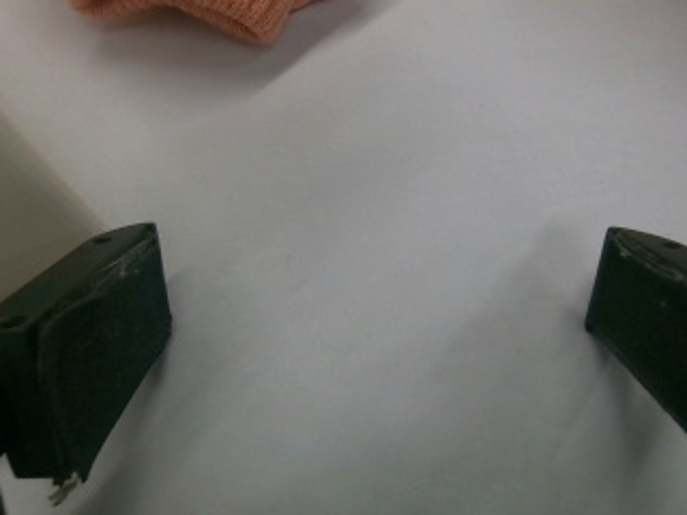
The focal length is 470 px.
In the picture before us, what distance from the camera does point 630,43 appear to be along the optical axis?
13.4cm

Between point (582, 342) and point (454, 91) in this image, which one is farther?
point (454, 91)

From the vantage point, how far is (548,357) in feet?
0.315

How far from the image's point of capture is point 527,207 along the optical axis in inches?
4.36

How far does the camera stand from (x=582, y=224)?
0.358 ft

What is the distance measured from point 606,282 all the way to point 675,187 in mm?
51

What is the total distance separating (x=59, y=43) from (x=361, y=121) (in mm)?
87

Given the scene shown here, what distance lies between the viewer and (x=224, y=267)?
102mm

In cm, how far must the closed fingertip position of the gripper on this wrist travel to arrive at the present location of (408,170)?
2.8

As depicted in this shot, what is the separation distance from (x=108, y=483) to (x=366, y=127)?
0.095 m

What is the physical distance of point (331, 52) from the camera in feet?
0.423

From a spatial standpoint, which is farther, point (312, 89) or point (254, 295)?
point (312, 89)

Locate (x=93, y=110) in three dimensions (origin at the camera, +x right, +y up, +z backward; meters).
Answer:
(-0.064, 0.038, -0.119)

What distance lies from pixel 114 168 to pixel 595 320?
0.113 metres

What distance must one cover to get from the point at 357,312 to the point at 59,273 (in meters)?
0.055

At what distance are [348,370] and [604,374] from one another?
5.3 cm

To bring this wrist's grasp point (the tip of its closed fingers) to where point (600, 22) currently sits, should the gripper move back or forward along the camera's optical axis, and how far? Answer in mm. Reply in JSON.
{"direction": "forward", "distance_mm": 26}

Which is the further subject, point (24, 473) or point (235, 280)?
point (235, 280)

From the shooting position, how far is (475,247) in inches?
4.17

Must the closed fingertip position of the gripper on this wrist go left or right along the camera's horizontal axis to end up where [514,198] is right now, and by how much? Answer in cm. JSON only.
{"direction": "right", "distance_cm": 3.0}

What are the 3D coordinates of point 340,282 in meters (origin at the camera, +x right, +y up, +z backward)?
(-0.001, -0.005, -0.101)

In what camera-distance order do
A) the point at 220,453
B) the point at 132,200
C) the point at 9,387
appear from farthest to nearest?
the point at 132,200 > the point at 220,453 > the point at 9,387

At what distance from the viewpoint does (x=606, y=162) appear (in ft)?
0.384

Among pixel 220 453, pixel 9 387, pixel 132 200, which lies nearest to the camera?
pixel 9 387

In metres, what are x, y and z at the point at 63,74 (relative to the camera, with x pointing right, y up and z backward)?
(-0.075, 0.049, -0.124)

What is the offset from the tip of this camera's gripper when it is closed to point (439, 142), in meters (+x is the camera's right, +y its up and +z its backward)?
(0.013, 0.036, -0.005)

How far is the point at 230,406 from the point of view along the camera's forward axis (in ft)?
0.295
